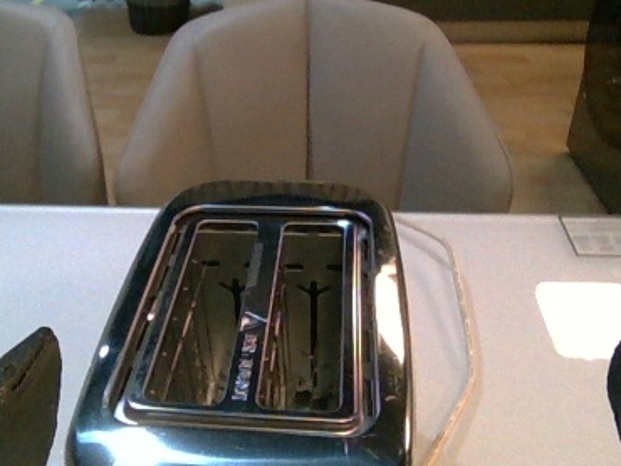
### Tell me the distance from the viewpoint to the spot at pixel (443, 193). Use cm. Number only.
87.0

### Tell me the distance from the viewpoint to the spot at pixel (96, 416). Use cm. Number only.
29.5

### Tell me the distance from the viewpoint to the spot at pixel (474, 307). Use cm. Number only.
63.8

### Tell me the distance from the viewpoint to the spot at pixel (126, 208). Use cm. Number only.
79.3

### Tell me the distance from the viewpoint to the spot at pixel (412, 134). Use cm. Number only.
89.3

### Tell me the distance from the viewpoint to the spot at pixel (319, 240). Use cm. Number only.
41.9

